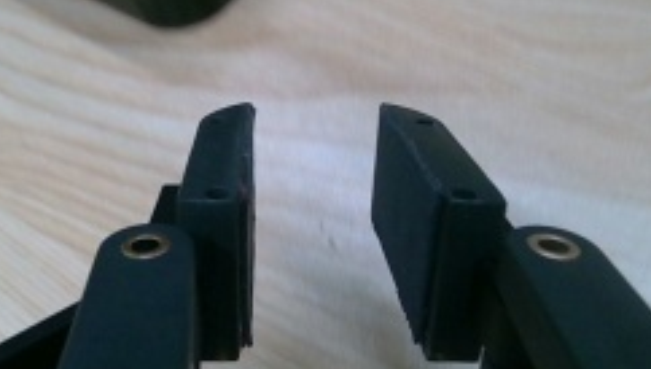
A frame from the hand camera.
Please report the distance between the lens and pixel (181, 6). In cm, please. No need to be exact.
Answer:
17 cm.
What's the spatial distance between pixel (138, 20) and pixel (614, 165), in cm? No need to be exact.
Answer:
14 cm.
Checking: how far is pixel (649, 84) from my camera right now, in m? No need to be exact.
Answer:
0.15 m.
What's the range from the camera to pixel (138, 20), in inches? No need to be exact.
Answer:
7 in.
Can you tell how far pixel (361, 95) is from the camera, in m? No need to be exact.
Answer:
0.16 m.
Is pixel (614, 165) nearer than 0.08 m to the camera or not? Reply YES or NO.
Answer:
NO.
